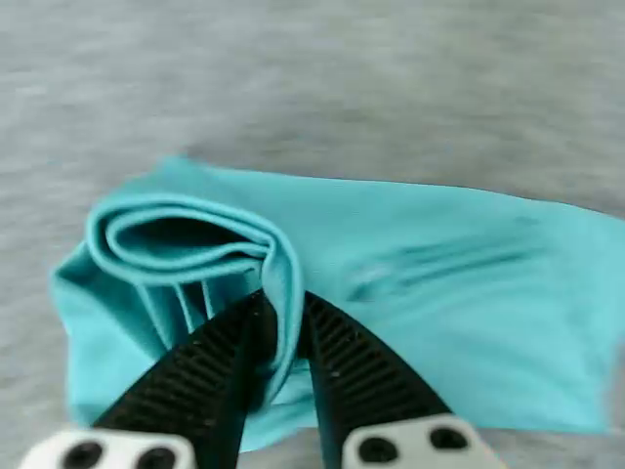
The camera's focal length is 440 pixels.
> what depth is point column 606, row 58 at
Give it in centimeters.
Estimated at 21.4 centimeters.
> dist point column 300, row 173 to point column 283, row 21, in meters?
It comes to 0.067 meters.
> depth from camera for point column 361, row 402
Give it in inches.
Its depth is about 3.4 inches.
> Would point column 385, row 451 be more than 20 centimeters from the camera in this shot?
No.
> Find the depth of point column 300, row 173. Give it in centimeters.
Approximately 20.4 centimeters.
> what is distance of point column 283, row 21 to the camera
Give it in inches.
It's 7.9 inches away.
